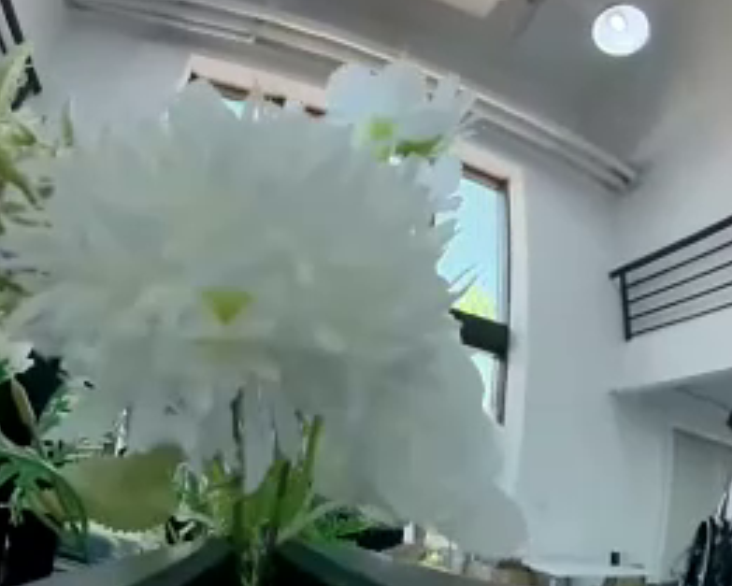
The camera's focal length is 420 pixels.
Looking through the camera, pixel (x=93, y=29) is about eleven feet away.
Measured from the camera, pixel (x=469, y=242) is fifteen feet away.
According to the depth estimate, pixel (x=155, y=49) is eleven feet from the camera.
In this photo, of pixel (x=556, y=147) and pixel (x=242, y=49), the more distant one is pixel (x=556, y=147).
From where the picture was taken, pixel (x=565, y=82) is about seventeen feet away.
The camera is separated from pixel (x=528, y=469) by twelve feet.
